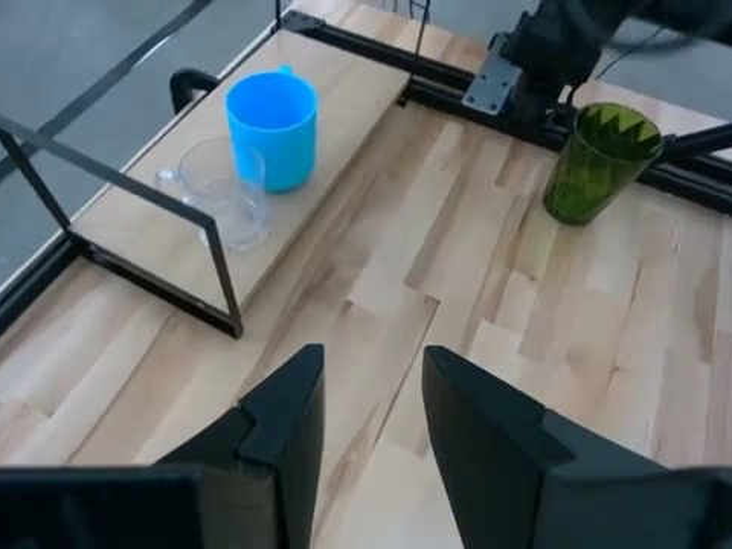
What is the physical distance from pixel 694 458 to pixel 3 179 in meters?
2.07

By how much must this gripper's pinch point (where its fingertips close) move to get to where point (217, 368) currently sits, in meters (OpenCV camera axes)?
(-0.150, 0.073, 0.369)

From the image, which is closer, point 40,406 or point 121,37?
point 40,406

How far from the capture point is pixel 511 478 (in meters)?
0.07

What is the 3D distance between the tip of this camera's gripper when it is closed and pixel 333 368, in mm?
391

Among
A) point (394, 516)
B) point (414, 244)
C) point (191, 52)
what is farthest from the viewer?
point (191, 52)

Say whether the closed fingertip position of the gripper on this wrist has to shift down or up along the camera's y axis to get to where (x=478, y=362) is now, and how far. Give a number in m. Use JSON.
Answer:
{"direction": "down", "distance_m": 0.070}

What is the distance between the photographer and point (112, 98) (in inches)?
77.49

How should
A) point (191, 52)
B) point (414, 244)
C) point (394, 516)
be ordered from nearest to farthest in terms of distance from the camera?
point (394, 516), point (414, 244), point (191, 52)

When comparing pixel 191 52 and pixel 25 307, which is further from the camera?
pixel 191 52

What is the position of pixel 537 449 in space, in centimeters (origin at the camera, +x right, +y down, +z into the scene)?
(2.1, 2.2, 6.3)

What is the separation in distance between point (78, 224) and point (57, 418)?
0.657 feet

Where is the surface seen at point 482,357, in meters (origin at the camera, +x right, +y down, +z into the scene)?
(0.119, 0.085, 0.515)

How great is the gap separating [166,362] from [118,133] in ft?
5.59

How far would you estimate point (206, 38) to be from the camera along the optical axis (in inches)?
88.32

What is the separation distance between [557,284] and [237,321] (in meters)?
0.36

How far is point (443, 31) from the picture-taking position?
2.680 ft

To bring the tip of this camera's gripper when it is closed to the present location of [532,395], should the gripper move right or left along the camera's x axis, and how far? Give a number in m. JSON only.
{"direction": "right", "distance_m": 0.162}

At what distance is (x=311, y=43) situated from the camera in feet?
2.33

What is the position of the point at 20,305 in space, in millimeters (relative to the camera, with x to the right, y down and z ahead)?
(-358, 32, 484)

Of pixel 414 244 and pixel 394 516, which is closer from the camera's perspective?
pixel 394 516

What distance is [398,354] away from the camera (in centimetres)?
50.7

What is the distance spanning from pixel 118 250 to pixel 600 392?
50.7 cm

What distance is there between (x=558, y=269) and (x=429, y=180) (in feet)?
0.62

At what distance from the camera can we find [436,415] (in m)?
0.10

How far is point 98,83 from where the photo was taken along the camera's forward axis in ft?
6.57

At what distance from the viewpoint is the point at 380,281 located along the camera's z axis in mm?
553
